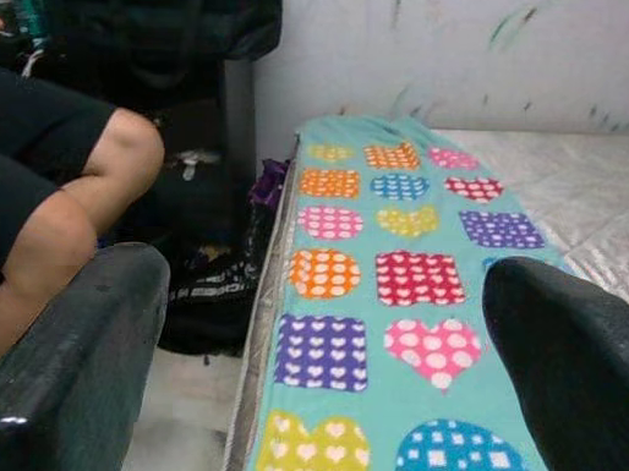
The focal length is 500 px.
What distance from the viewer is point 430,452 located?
1.593ft

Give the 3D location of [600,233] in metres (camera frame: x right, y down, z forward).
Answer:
(0.500, -0.004, 0.894)

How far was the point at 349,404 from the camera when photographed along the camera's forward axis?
532 millimetres

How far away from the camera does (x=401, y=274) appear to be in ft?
2.467

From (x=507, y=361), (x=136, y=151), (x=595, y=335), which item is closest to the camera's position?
(x=595, y=335)

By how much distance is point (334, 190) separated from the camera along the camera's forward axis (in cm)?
99.2

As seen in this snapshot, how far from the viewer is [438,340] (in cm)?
62.8

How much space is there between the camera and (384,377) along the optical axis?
57.0 centimetres

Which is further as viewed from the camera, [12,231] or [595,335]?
[12,231]

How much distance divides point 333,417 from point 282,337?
136 mm

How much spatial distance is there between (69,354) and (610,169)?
52.34 inches

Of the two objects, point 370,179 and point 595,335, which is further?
point 370,179

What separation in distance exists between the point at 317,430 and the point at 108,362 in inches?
18.39

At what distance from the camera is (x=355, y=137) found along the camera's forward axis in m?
1.249

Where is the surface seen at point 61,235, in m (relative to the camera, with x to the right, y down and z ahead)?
(-0.306, 0.000, 0.596)

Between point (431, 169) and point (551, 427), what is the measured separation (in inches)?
41.84

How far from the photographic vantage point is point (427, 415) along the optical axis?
0.525m

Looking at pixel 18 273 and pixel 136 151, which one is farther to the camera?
pixel 136 151

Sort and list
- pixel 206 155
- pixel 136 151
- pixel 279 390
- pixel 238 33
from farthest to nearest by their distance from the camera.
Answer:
pixel 206 155
pixel 238 33
pixel 136 151
pixel 279 390

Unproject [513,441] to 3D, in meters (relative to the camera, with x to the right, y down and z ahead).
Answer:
(0.198, 0.204, 0.501)

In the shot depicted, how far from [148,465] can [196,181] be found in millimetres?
607

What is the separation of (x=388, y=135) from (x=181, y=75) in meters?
0.530

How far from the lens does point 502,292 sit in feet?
0.320
